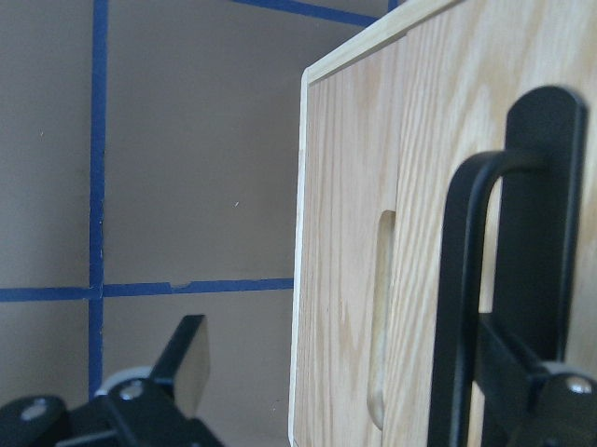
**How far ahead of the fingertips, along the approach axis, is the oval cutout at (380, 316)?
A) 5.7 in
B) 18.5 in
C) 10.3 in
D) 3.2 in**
D

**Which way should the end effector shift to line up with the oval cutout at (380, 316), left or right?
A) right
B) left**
A

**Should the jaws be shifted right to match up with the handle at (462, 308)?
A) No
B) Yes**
B

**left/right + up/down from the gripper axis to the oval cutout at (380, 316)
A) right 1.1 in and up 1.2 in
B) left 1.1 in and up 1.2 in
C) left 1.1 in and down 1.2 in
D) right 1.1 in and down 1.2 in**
D

